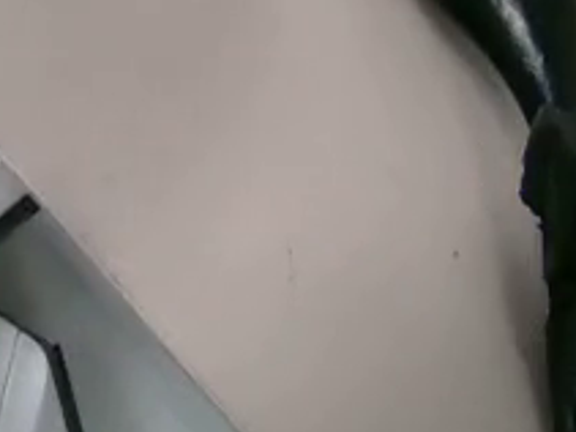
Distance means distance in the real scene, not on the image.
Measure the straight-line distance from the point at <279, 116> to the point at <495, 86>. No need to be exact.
approx. 5 cm
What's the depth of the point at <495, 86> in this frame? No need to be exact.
approx. 22 cm
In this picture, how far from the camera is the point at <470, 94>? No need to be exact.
approx. 22 cm
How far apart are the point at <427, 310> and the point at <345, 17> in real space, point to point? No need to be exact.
approx. 7 cm
